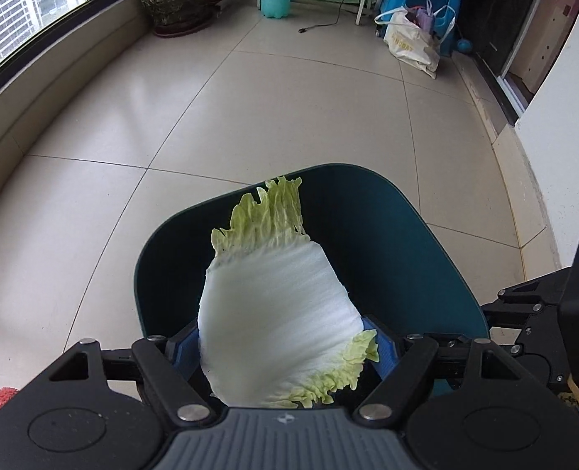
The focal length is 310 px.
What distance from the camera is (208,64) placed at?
91.4 centimetres

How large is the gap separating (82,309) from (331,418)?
55.3cm

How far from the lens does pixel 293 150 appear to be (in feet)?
2.30

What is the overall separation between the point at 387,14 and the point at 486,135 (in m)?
0.71

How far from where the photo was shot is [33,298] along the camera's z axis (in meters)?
0.45

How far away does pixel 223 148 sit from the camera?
0.69 meters

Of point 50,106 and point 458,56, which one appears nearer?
point 50,106

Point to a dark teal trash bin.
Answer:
[421, 260]

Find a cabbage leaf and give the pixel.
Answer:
(275, 319)

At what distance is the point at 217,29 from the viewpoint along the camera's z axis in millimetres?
1100

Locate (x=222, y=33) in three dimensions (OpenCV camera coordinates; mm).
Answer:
(-272, -838, 1075)

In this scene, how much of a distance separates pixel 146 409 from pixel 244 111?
805 millimetres

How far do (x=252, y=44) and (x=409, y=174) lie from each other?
785mm

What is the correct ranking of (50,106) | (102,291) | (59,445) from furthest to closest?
1. (50,106)
2. (102,291)
3. (59,445)

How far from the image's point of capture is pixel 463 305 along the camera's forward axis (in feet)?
0.73

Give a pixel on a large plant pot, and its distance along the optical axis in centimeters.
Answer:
(180, 3), 96.2 centimeters

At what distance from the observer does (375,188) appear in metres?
0.28

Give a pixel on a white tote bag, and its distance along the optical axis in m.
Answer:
(412, 41), 0.983 m

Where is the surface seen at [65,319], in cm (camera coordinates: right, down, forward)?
(-40.3, 14.4, 44.0)

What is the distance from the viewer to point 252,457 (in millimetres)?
47
